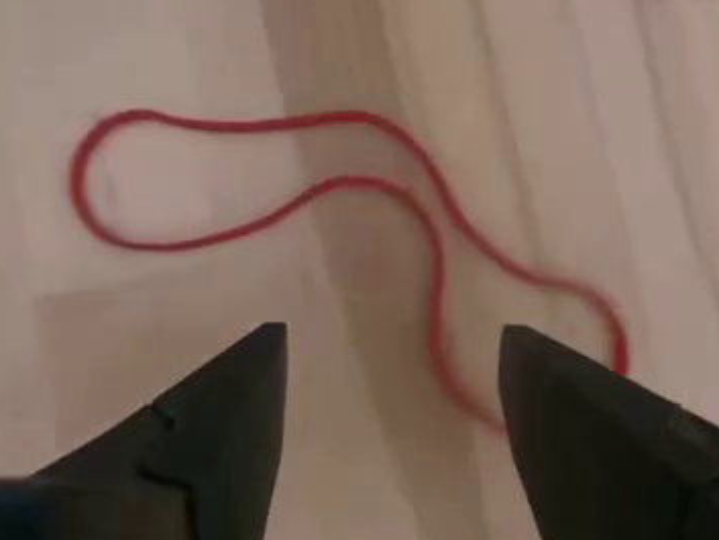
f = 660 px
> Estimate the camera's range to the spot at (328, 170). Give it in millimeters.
153 mm from the camera.
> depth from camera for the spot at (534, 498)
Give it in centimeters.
Estimated at 9.4 cm.
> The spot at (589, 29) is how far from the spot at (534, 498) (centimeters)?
About 11.4 cm apart.
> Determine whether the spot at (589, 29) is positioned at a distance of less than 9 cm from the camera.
Nope.
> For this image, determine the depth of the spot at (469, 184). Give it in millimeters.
155 mm from the camera.
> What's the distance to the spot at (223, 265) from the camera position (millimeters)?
About 152 mm.
